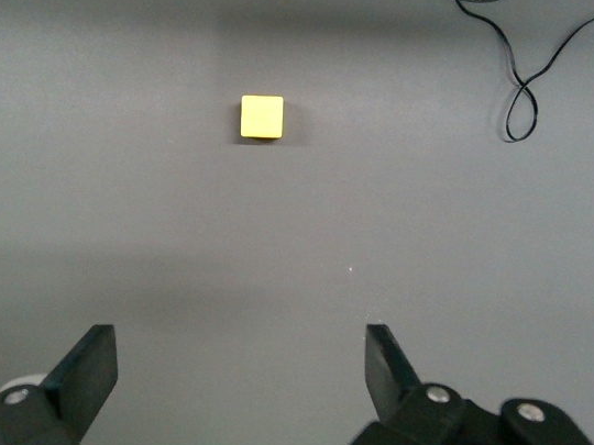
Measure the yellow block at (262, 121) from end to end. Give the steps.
Actual span ~ 5.1 cm
Edges: (262, 96), (262, 137)
Span in pixels = 137 - 96 = 41 px
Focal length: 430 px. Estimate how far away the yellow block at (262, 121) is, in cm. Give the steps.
Depth = focal length * actual span / span in pixels = 430 * 5.1 / 41 = 53.5 cm
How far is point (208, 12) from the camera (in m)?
0.554
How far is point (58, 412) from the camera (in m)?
0.114
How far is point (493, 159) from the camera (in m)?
0.567
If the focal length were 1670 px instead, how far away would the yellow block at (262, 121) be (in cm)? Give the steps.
Depth = focal length * actual span / span in pixels = 1670 * 5.1 / 41 = 207.7 cm
